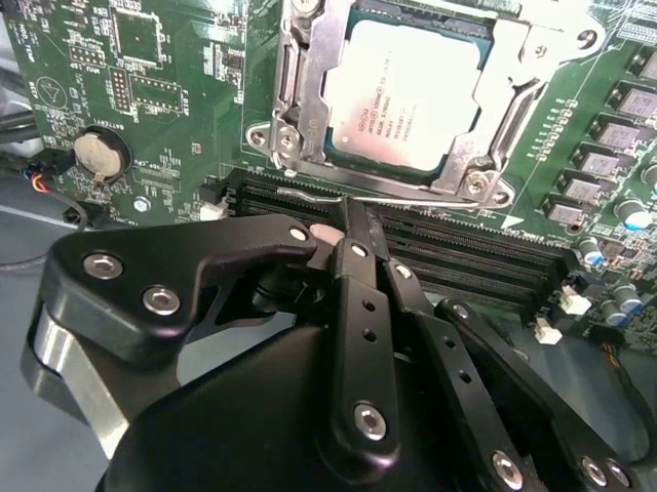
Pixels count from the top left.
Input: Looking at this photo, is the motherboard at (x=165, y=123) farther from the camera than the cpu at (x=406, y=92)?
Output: yes
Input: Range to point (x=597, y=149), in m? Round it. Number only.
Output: 0.13
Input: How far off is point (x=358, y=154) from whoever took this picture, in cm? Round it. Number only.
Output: 14
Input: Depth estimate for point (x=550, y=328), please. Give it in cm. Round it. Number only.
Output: 17
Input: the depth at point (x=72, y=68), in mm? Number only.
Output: 152
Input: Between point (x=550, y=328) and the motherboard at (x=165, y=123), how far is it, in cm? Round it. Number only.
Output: 18
